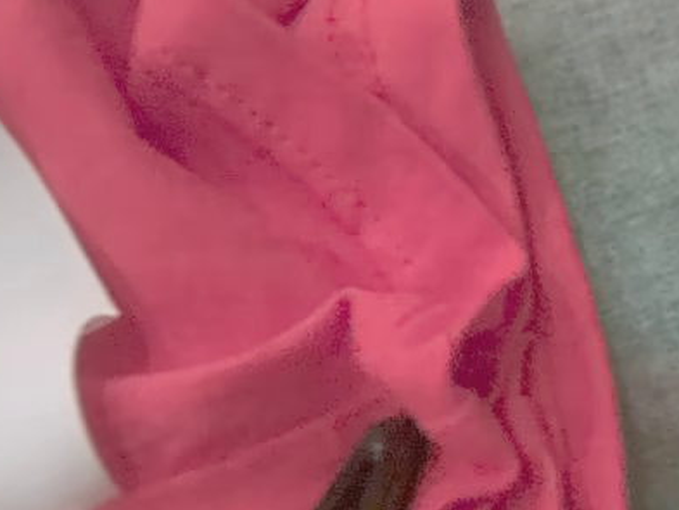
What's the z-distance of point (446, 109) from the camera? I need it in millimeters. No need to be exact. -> 103 millimeters
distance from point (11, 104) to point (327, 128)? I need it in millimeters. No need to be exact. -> 38 millimeters
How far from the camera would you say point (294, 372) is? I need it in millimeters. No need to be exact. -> 97 millimeters
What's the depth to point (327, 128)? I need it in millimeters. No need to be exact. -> 105 millimeters
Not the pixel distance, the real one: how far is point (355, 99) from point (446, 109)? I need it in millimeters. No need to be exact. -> 11 millimeters
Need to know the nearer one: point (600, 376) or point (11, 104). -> point (600, 376)
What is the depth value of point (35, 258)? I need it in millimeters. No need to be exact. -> 111 millimeters
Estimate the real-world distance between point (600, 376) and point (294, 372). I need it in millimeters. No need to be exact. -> 34 millimeters
